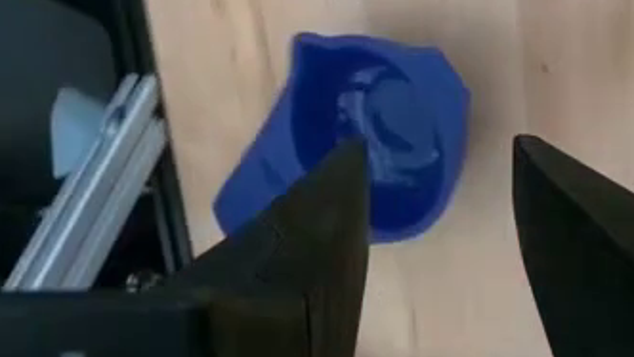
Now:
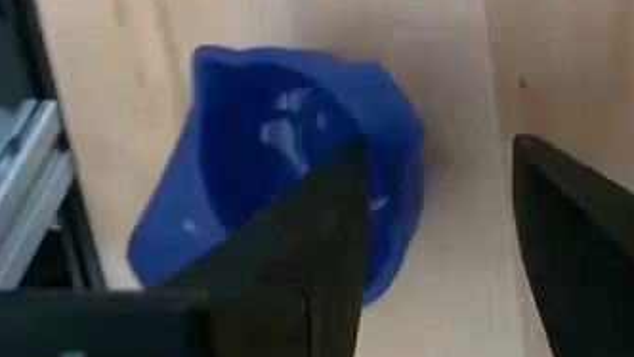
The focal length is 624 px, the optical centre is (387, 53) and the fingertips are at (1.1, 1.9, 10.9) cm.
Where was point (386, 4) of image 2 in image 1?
[443, 2]
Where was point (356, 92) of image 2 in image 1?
[418, 71]
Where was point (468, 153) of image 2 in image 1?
[501, 120]
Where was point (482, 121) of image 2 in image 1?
[513, 96]
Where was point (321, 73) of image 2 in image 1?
[395, 56]
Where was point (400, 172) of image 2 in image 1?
[446, 136]
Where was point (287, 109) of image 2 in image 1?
[361, 82]
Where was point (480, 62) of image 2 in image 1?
[513, 49]
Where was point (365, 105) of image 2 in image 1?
[426, 81]
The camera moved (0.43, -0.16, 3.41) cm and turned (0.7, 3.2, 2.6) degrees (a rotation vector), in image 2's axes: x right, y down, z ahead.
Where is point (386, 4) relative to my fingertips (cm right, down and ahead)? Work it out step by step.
Same point in image 1: (443, 2)
Lens distortion: small
Corrected for the turn = (443, 2) rotated by (-0.7, -3.2, -2.6) degrees = (406, 8)
Parallax in x = 406 - 386 = 20 px
Pixels from centre = 406 - 387 = 19 px
Depth = (focal length · move right - pixels from centre · move ahead) / parallax = (624 · 0.43 - 19 · 3.41) / 20 = (268.32 - 64.79) / 20 = 203.53 / 20 = 10.2 cm
Right of the camera = (x - centre x) · depth / focal length = (386 - 387) · 10.2 / 624 = 0.0 cm
Down from the camera = (y - centre y) · depth / focal length = (4 - 53) · 10.2 / 624 = -0.8 cm
Offset = (right, down, depth) - fingertips = (0.0, -0.8, 10.2) - (1.1, 1.9, 10.9) = (-1.1, -2.7, -0.7) cm
Would the fingertips close on that exact spot? no
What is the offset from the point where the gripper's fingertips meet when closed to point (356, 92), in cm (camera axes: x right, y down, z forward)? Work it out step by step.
Same point in image 1: (418, 71)
Lens distortion: small
Corrected for the turn = (418, 71) rotated by (-0.7, -3.2, -2.6) degrees = (384, 78)
Parallax in x = 384 - 356 = 28 px
Pixels from centre = 384 - 387 = -3 px
Depth = (focal length · move right - pixels from centre · move ahead) / parallax = (624 · 0.43 - (-3) · 3.41) / 28 = (268.32 - (-10.23)) / 28 = 278.55 / 28 = 9.9 cm
Right of the camera = (x - centre x) · depth / focal length = (356 - 387) · 9.9 / 624 = -0.5 cm
Down from the camera = (y - centre y) · depth / focal length = (92 - 53) · 9.9 / 624 = 0.6 cm
Offset = (right, down, depth) - fingertips = (-0.5, 0.6, 9.9) - (1.1, 1.9, 10.9) = (-1.6, -1.3, -1.0) cm
Would the fingertips close on that exact spot? maybe
